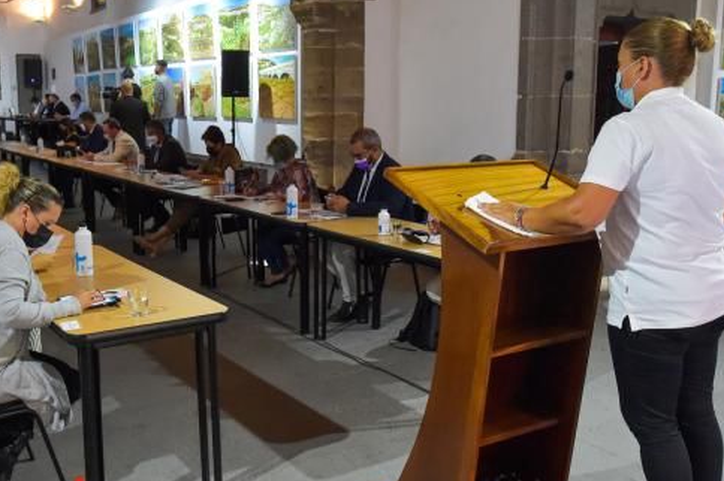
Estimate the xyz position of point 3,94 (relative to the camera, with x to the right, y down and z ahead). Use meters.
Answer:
(-8.81, -3.59, 18.72)

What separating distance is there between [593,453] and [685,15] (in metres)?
6.50

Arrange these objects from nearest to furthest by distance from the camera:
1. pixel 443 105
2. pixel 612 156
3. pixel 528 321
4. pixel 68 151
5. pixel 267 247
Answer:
pixel 612 156
pixel 528 321
pixel 267 247
pixel 443 105
pixel 68 151

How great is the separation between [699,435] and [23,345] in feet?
7.60

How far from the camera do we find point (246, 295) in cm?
628

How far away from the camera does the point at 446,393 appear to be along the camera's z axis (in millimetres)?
2608

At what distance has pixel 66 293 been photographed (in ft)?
10.9

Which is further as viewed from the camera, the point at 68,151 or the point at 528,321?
the point at 68,151

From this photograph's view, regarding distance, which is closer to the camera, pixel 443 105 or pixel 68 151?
pixel 443 105

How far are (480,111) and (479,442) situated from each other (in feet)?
17.3

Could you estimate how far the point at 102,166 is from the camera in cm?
866

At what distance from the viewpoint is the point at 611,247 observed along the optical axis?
2.27m

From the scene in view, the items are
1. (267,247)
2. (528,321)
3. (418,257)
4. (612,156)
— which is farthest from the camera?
(267,247)

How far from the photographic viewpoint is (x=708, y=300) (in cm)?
214

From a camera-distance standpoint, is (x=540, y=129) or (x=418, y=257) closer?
(x=418, y=257)

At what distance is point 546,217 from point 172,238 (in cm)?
661

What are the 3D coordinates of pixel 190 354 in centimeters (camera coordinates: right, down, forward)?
(-108, 72, 489)

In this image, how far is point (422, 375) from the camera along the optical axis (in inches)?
179

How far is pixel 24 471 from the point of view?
131 inches

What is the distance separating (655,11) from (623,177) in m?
7.01

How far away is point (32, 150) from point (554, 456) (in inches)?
396

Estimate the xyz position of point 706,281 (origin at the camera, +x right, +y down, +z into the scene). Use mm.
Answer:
(901, 107, 2141)

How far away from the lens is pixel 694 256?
2143mm
